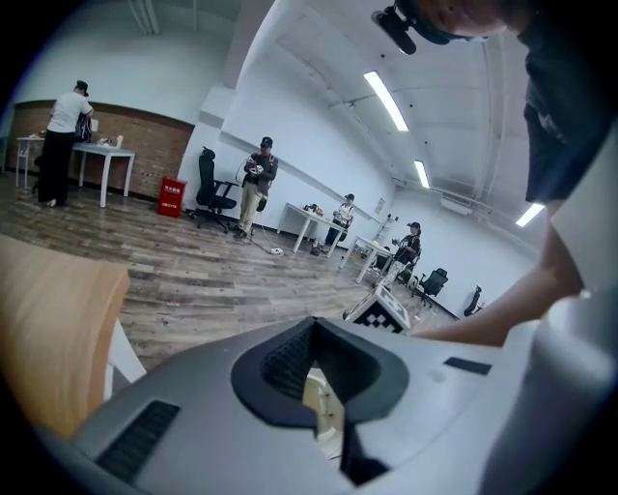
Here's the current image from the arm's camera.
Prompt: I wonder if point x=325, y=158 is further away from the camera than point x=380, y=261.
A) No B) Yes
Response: A

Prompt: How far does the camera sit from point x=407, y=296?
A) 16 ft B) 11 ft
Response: B

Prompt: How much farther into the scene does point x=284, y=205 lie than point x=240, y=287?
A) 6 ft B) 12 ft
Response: A

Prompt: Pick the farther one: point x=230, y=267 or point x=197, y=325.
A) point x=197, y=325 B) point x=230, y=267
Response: B

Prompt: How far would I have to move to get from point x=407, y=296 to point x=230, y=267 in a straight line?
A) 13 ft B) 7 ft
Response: A

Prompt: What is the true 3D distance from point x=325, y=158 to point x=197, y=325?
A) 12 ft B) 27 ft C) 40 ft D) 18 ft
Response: A

